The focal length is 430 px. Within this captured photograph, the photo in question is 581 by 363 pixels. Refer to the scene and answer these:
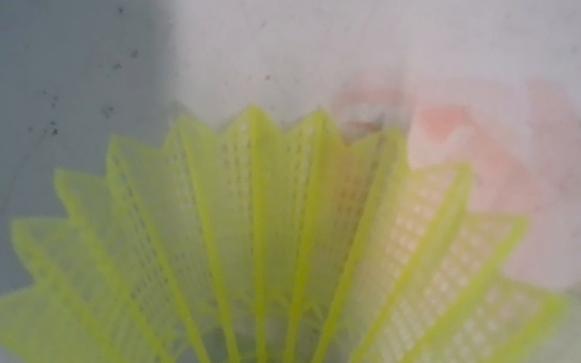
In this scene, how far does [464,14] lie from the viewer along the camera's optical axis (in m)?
0.071

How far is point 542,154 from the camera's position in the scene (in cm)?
7.4

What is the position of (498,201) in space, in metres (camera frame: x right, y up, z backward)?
(0.035, -0.003, -0.078)

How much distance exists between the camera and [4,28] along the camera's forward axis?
8.5 centimetres

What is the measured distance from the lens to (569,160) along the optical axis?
0.243ft

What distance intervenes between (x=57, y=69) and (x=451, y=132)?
0.256 ft

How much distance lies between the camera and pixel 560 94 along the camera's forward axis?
7.1 centimetres

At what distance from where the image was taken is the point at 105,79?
8.5 centimetres

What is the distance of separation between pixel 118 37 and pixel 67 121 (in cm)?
2.2

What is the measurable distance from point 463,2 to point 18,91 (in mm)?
89

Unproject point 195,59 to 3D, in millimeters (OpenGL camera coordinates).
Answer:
(-18, 22, -80)

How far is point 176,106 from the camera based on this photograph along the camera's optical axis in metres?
0.084

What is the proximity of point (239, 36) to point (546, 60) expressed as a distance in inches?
1.96

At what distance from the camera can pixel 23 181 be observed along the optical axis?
0.313 ft

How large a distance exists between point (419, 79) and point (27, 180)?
0.087 m

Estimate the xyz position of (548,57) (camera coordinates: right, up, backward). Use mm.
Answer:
(39, 18, -70)

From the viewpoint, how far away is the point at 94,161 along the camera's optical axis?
0.297 ft

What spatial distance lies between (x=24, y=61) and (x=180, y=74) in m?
0.036
